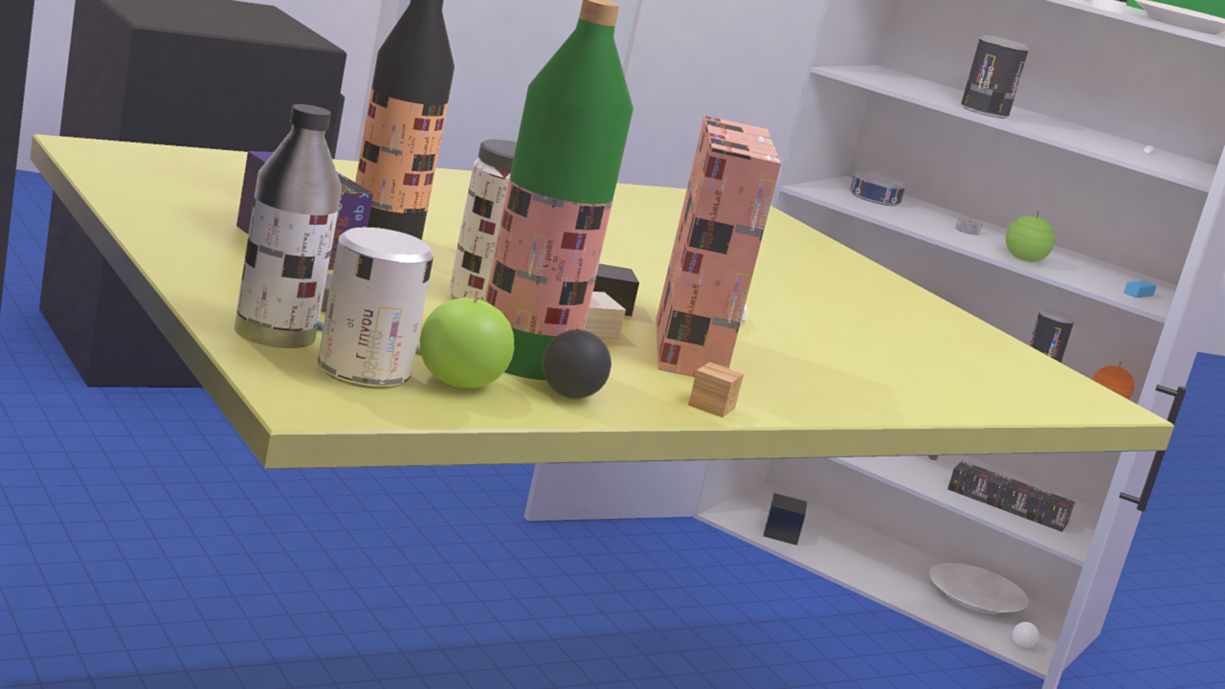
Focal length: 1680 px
Prompt: Depth reading at pixel <688, 410>?
Response: Roughly 4.6 feet

Prompt: Please tell me the depth of the box located at <716, 246> as seen from the camera.
Response: Roughly 4.8 feet

Prompt: How far from the camera would you say pixel <558, 655> is?
Response: Roughly 7.5 feet

Prompt: Is the bottle located at <290, 237> or is pixel <742, 529> the farther one from the camera?
Response: Pixel <742, 529>

Prompt: Can you tell how far the can located at <375, 307> is from the camera?
Response: Roughly 4.2 feet

Prompt: how far apart the can located at <375, 307> and the ball located at <576, 364>
Response: Roughly 0.6 feet

Prompt: Between pixel <354, 500> and the ball located at <576, 364>, which is nearer the lens?
Response: The ball located at <576, 364>

